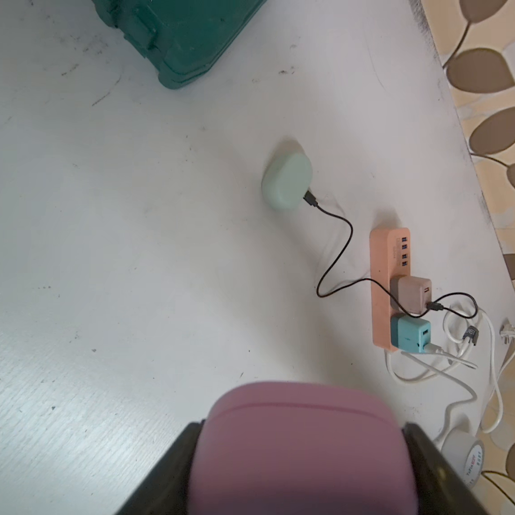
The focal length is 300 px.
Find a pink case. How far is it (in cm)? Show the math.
Position in the image: (303, 468)
Endpoints: (193, 460), (409, 460)
Apparent span = 409 - 193 = 216 px
True span ≈ 5.4 cm
Depth = focal length × true span / apparent span = 300 × 5.4 / 216 = 7.5 cm
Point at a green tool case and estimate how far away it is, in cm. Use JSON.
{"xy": [180, 32], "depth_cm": 19.9}
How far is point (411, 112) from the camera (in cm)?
43.9
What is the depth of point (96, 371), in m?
0.235
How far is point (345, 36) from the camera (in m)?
0.353
